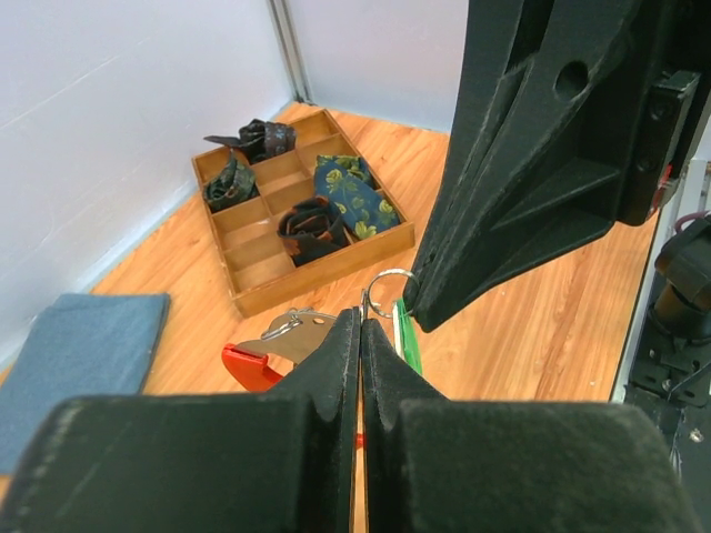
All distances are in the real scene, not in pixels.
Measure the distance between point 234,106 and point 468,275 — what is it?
80.9 centimetres

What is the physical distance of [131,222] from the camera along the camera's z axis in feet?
2.363

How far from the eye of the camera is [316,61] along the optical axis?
882mm

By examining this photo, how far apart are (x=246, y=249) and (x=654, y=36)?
0.569m

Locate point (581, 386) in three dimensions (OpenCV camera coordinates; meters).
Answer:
(0.239, 0.127, 0.470)

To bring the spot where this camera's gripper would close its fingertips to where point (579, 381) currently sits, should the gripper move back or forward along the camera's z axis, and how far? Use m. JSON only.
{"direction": "forward", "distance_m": 0.324}

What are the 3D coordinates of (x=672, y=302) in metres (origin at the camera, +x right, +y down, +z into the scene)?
(0.332, 0.034, 0.458)

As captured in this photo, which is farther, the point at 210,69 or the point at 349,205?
the point at 210,69

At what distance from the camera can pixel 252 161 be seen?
73.9cm

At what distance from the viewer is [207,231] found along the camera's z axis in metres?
0.708

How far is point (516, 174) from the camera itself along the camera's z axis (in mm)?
119

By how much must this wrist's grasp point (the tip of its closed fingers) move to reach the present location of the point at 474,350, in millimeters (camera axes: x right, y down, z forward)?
(134, 76, 365)

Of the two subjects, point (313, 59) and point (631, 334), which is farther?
point (313, 59)

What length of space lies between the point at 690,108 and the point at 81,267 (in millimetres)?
765

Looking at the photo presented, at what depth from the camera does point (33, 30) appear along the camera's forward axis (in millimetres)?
526

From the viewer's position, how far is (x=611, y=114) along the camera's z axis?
128 mm

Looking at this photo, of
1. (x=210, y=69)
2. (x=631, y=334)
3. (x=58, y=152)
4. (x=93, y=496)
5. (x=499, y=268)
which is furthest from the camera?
(x=210, y=69)

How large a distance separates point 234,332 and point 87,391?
0.191m

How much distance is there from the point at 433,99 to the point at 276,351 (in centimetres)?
73.7

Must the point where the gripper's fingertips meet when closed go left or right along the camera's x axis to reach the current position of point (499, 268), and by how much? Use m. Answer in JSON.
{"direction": "right", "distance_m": 0.047}

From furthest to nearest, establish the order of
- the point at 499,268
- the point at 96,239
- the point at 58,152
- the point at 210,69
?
1. the point at 210,69
2. the point at 96,239
3. the point at 58,152
4. the point at 499,268

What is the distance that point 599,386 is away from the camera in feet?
1.532

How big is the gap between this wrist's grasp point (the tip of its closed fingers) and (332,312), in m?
0.432

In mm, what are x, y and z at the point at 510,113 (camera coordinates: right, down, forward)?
(42, -44, 121)

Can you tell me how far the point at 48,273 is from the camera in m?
0.632

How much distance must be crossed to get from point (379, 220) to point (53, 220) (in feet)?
1.533

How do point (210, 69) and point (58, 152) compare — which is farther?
point (210, 69)
